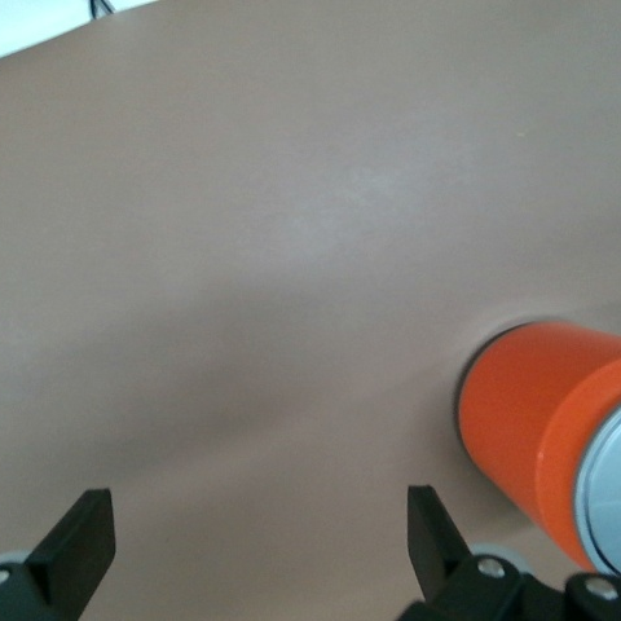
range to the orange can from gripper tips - 11 in
